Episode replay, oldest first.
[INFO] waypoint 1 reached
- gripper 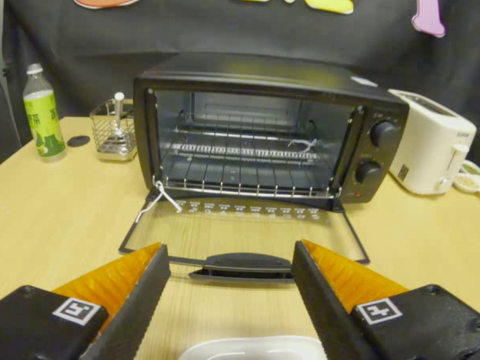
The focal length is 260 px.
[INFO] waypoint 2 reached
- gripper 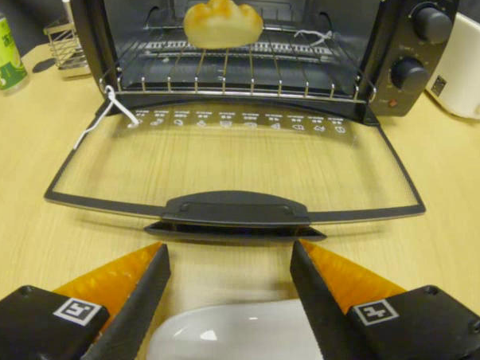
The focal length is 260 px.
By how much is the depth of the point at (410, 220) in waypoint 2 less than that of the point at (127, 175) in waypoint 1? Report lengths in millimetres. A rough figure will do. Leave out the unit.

215

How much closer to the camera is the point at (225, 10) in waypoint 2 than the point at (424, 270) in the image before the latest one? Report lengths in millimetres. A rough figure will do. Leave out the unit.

87

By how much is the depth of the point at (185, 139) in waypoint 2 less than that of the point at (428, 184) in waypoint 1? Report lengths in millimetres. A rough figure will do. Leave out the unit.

150

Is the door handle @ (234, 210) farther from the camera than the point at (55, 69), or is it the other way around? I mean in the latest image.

point at (55, 69)

